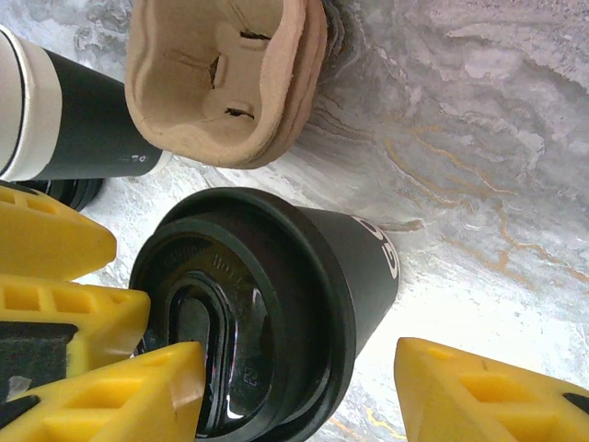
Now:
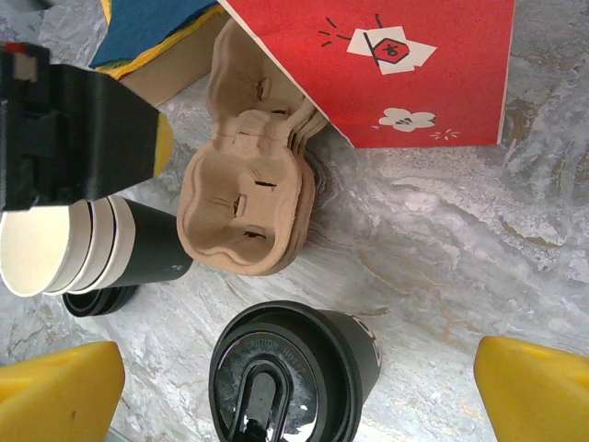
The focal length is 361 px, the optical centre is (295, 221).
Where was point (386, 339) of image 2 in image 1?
[413, 263]
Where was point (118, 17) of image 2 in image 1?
out of view
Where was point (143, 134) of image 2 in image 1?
out of view
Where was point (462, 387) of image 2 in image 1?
[514, 333]
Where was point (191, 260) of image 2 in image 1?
[158, 148]
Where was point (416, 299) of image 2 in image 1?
[464, 212]
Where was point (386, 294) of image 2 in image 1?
[421, 202]
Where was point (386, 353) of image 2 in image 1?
[412, 281]
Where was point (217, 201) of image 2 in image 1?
[184, 59]
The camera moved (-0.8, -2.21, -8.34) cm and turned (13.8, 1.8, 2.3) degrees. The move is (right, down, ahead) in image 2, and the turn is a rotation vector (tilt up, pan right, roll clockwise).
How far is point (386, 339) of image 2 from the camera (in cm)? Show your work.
Match in image 1: (413, 263)
Lens distortion: small
With the camera's turn undone = (413, 263) rotated by (-13.8, -1.8, -2.3) degrees = (410, 350)
Parallax in x = 410 - 386 = 24 px
Pixels from centre = 410 - 295 = 115 px
Depth = (focal length * move right - pixels from centre * move ahead) / parallax = (361 * (-0.8) - 115 * (-8.34)) / 24 = (-288.8 - (-959.1)) / 24 = 670.3 / 24 = 27.9 cm
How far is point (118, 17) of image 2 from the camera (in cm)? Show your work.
Match in image 1: out of view, so can't triangulate
Estimated depth ≈ 39.1 cm
